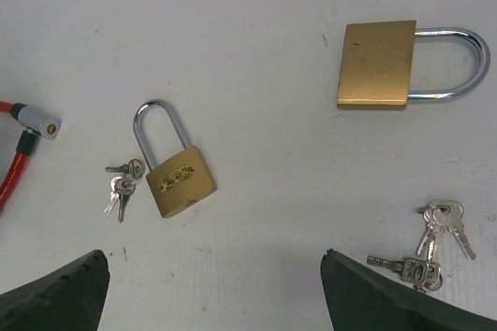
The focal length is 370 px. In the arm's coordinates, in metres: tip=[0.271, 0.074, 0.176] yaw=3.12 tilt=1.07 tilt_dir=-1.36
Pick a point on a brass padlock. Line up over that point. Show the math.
Brass padlock: at (181, 181)
Spot straight below the gripper: (292, 261)
Gap right in the image ~ -0.094 m
Gap up in the image ~ 0.070 m
Image right, in the arm's axes = (cos(yaw), sin(yaw)) = (cos(3.12), sin(3.12)) = (-1.000, 0.022)
Image up, in the arm's axes = (-sin(yaw), cos(yaw)) = (-0.022, -1.000)
Move = gap right * image right + gap up * image up = -0.094 * (-1.000, 0.022) + 0.070 * (-0.022, -1.000) = (0.092, -0.072) m
Goal = tip + move = (0.271, 0.074) + (0.092, -0.072) = (0.363, 0.002) m
Length of the move = sqrt(0.092**2 + (-0.072)**2) = 0.117 m
Lined up already (within 0.02 m)? 0.117 >= 0.02, so no
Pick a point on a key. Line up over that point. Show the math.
Key: at (448, 216)
Spot straight below the gripper: (292, 261)
Gap right in the image ~ 0.111 m
Gap up in the image ~ 0.031 m
Image right, in the arm's axes = (cos(yaw), sin(yaw)) = (cos(3.12), sin(3.12)) = (-1.000, 0.022)
Image up, in the arm's axes = (-sin(yaw), cos(yaw)) = (-0.022, -1.000)
Move = gap right * image right + gap up * image up = 0.111 * (-1.000, 0.022) + 0.031 * (-0.022, -1.000) = (-0.112, -0.029) m
Goal = tip + move = (0.271, 0.074) + (-0.112, -0.029) = (0.159, 0.045) m
Length of the move = sqrt((-0.112)**2 + (-0.029)**2) = 0.116 m
Lined up already (within 0.02 m)? 0.116 >= 0.02, so no
